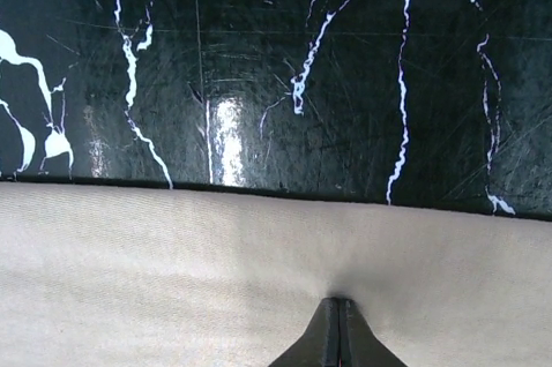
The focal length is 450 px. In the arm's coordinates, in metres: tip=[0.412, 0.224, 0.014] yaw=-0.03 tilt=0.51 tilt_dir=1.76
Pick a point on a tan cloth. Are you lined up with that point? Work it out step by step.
Tan cloth: at (102, 284)
Going straight down, the gripper lands at: (339, 308)
Error right in the image ≈ -0.083 m
Error up in the image ≈ 0.006 m
Image right, in the arm's axes = (cos(yaw), sin(yaw)) = (cos(-0.03), sin(-0.03)) = (1.000, -0.030)
Image up, in the arm's axes = (-sin(yaw), cos(yaw)) = (0.030, 1.000)
Move = error right × image right + error up × image up = -0.083 × (1.000, -0.030) + 0.006 × (0.030, 1.000) = (-0.083, 0.008) m
Goal = tip + move = (0.412, 0.224) + (-0.083, 0.008) = (0.329, 0.232) m
Length of the move = √((-0.083)² + 0.008²) = 0.083 m
Lined up (within 0.02 m)? 0.083 ≥ 0.02, so no
